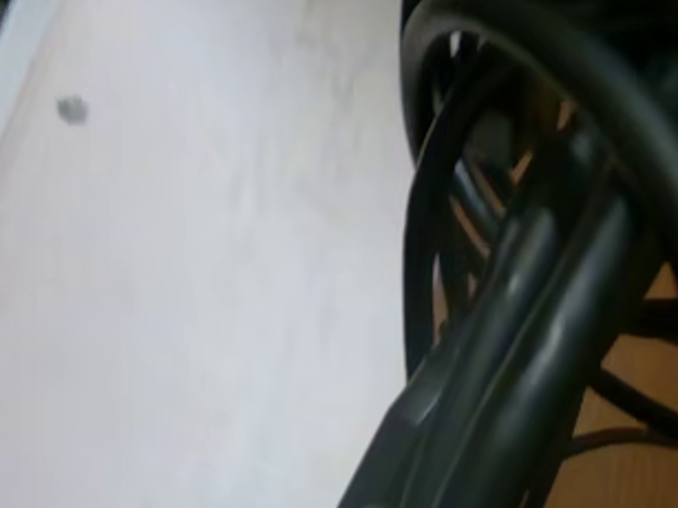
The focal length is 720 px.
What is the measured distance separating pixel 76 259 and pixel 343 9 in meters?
0.324

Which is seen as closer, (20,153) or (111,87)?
(20,153)

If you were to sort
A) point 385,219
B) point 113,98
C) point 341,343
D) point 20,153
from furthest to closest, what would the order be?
point 385,219 > point 341,343 > point 113,98 > point 20,153

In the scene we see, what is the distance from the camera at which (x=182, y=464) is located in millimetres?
525

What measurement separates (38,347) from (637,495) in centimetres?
39.2

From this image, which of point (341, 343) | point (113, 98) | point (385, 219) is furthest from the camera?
point (385, 219)

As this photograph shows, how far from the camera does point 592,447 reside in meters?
0.440

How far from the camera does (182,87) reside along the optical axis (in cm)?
57.4

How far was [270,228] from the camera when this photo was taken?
59.0 centimetres

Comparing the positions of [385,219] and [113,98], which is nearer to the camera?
[113,98]

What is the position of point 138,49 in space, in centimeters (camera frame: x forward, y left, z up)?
(56.3, 14.7, 15.2)

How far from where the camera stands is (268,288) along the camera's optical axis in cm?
58.1

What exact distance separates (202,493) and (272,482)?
56mm

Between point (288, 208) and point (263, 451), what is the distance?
0.640ft

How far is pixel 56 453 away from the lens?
0.488m

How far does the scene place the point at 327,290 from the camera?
608 mm

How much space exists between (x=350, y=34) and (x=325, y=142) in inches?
4.29

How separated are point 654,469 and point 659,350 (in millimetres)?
73

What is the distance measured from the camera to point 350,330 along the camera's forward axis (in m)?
0.611

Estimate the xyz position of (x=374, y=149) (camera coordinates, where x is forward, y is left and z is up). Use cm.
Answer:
(65.5, -3.4, 9.4)

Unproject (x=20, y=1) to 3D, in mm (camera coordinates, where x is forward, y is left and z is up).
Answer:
(556, 227, 182)

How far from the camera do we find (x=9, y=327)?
489mm
